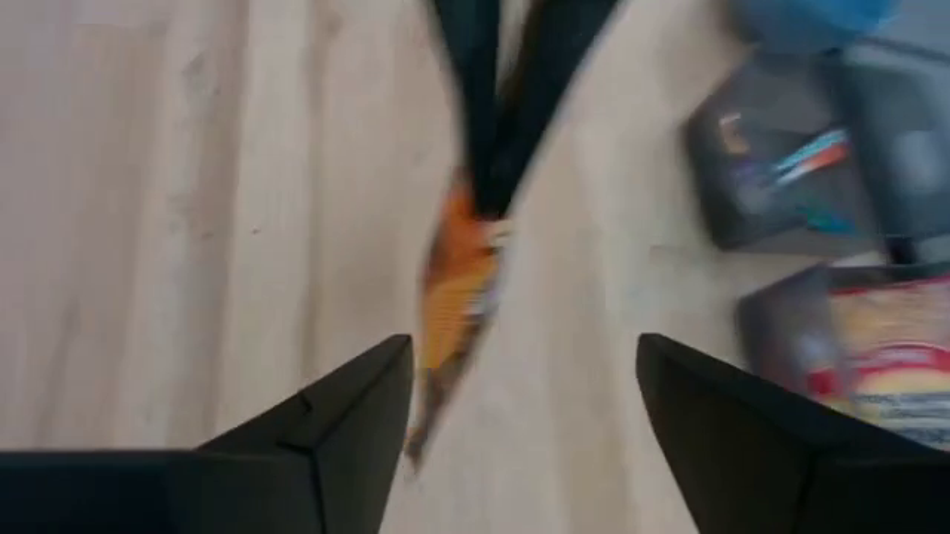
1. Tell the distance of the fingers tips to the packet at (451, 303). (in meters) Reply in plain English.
0.033 m away.
